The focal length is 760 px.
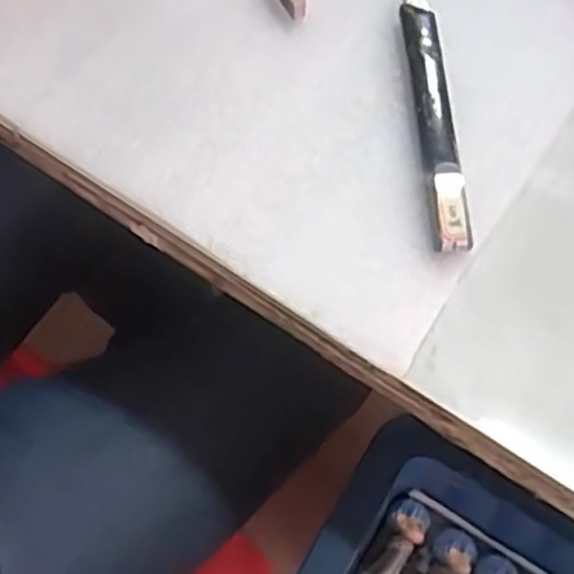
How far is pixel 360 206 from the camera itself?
1.006 feet

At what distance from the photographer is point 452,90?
32.0cm

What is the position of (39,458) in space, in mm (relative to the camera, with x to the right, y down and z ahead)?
(-147, 100, 458)

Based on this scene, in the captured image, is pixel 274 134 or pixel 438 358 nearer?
pixel 438 358

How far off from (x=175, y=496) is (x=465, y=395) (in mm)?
228

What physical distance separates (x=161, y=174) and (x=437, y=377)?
0.137m

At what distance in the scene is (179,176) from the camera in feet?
1.031

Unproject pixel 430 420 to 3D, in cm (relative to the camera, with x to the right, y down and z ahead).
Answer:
(5.3, 4.9, 29.1)

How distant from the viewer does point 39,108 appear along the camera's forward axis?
333mm

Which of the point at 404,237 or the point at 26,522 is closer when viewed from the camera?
the point at 404,237

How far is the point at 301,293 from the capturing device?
0.287 m

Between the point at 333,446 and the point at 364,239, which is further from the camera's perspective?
the point at 333,446

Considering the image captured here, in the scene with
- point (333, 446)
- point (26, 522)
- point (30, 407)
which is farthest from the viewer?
point (333, 446)

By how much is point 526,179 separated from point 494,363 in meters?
0.079

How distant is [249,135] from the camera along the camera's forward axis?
32.2cm

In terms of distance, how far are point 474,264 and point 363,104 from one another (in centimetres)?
8.5

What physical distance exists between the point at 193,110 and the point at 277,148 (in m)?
0.042

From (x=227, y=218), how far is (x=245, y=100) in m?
0.060

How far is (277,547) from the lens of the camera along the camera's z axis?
1.004 meters

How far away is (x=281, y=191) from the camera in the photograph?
1.024 ft

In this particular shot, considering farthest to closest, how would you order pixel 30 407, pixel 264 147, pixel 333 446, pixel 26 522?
pixel 333 446
pixel 30 407
pixel 26 522
pixel 264 147

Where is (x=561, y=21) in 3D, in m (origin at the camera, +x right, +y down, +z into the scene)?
(0.124, -0.120, 0.337)

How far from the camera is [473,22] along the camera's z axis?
1.109 ft
